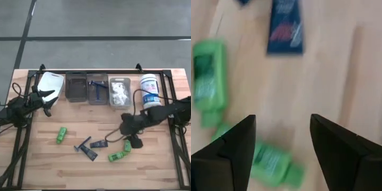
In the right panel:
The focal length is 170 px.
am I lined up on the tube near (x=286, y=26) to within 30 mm no
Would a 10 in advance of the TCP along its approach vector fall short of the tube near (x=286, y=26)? no
